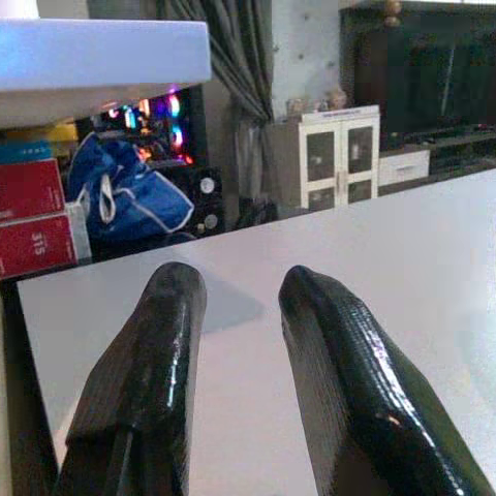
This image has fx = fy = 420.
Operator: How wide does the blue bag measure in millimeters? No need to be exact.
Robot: 242
